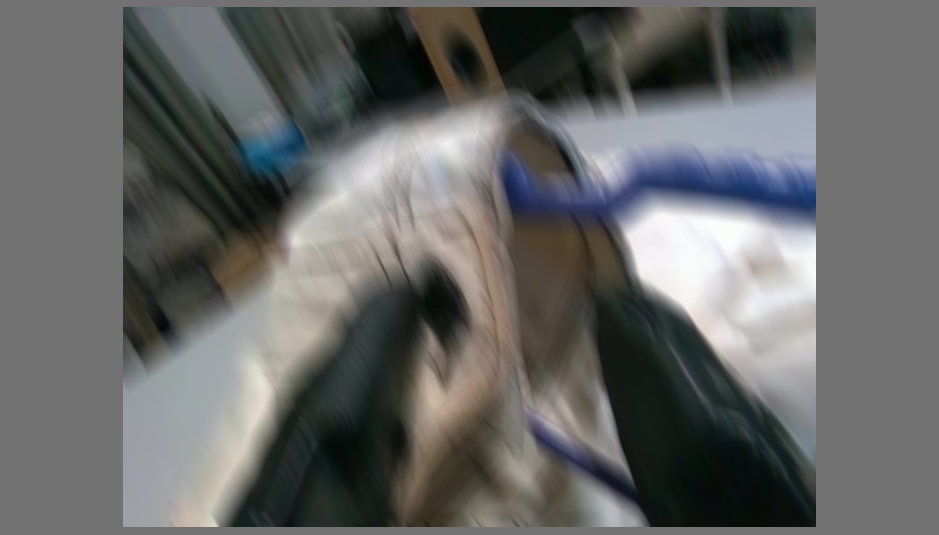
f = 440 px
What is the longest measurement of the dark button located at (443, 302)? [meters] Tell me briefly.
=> About 0.015 m, I think.
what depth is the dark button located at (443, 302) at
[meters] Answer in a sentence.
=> It's about 0.096 m away.
